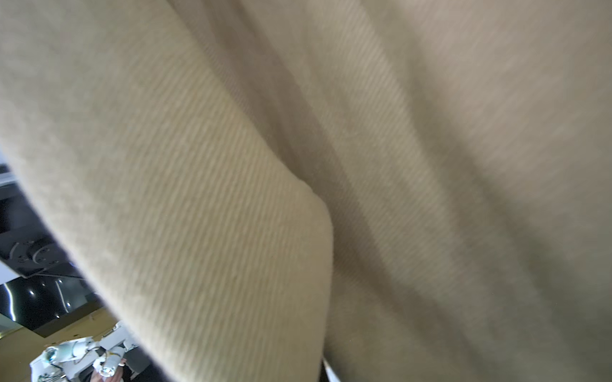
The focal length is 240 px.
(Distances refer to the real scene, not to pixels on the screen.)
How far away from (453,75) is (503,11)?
0.01 metres

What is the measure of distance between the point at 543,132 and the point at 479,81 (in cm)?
1.5

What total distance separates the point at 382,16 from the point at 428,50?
12mm

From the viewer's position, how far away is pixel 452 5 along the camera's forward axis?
0.05 m

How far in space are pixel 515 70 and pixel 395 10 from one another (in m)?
0.03

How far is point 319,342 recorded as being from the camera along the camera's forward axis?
0.06 meters

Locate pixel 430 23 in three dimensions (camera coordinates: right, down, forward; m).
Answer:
(0.024, -0.030, 0.049)

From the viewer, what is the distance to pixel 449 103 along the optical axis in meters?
0.05

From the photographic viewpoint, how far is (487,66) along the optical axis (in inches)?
1.81

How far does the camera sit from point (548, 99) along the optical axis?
0.04m

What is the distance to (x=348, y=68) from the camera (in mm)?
57

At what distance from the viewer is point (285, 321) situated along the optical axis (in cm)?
5.4

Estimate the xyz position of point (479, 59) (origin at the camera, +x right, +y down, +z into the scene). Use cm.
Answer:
(3.2, -2.3, 4.6)

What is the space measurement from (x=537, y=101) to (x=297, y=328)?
0.210 feet

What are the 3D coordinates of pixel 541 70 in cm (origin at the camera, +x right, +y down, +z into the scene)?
(4.2, -2.0, 4.5)

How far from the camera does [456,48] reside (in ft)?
0.15

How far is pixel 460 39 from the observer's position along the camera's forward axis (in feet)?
0.15
